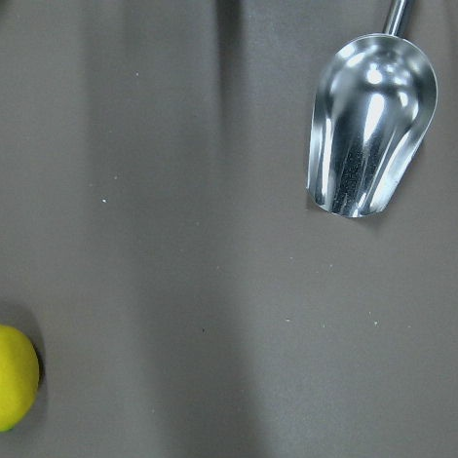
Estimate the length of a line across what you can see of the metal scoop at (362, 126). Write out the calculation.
True size ≈ 15.1 cm
Edge pixels: (323, 209), (404, 39)
Apparent size = √((404 - 323)² + (209 - 39)²) = 188 px
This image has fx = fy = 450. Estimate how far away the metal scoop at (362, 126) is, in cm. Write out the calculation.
Depth = focal length × true size / apparent size = 450 × 15.1 / 188 = 36.1 cm
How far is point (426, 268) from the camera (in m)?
0.403
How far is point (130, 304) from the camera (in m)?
0.411
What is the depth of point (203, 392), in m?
0.409
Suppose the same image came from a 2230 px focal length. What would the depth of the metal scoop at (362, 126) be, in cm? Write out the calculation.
Depth = focal length × true size / apparent size = 2230 × 15.1 / 188 = 179.1 cm
